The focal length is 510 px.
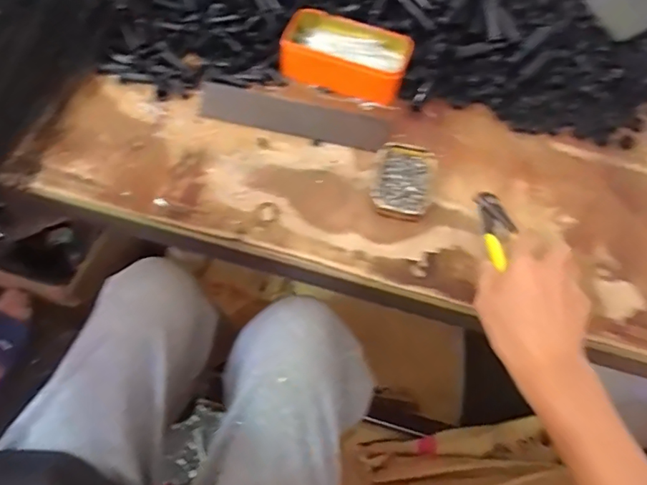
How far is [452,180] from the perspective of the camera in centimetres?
56.4

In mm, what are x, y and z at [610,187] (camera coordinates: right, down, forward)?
(325, -62, 572)

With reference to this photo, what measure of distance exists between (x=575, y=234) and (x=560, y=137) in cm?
13.4

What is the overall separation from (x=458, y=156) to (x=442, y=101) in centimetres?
8.0

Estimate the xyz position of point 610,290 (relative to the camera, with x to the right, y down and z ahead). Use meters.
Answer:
(0.287, 0.048, 0.506)

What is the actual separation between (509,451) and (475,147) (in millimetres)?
591

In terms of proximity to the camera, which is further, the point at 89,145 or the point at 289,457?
the point at 89,145

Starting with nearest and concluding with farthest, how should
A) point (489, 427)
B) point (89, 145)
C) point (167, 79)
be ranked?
1. point (89, 145)
2. point (167, 79)
3. point (489, 427)

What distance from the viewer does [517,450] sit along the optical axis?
2.935 ft

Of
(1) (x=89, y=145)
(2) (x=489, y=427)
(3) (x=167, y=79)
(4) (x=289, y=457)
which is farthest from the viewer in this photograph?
(2) (x=489, y=427)

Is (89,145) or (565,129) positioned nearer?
(89,145)

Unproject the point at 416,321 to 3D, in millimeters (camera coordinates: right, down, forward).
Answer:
(204, 173, 1108)

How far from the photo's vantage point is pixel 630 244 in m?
0.539

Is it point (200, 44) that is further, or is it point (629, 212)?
point (200, 44)

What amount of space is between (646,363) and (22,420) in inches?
23.88

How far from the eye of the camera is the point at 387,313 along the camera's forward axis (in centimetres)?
111.1

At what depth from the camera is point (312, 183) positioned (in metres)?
0.554

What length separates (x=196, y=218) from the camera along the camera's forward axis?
51.4 cm

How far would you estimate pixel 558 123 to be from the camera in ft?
2.023

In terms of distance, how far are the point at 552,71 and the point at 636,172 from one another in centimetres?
15.9

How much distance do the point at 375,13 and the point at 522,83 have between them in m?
0.201

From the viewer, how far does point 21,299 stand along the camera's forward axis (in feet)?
3.292

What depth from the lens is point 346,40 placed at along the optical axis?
619 millimetres
